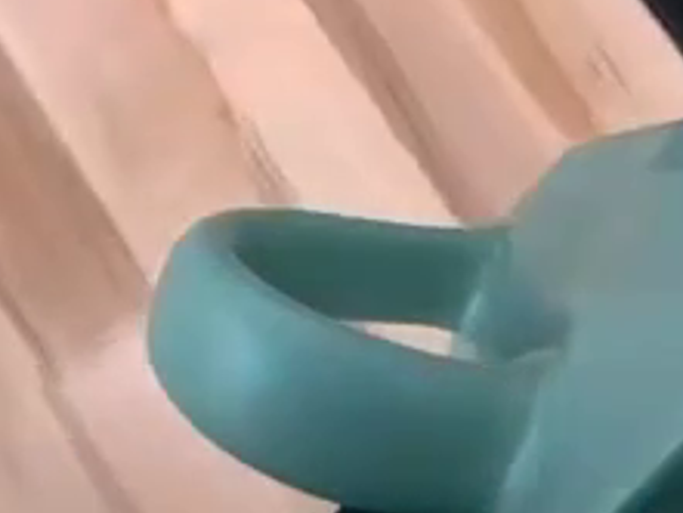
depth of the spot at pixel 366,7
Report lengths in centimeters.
Roughly 33.0 cm from the viewpoint.
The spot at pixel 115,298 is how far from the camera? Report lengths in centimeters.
I'd estimate 30.3 cm.
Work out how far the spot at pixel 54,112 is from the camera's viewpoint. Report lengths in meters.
Looks like 0.319 m.
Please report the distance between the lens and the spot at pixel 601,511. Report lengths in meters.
Around 0.071 m.
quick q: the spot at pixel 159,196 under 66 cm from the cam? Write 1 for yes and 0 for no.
1
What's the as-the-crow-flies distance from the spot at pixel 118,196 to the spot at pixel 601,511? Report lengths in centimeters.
Around 25.8 cm.
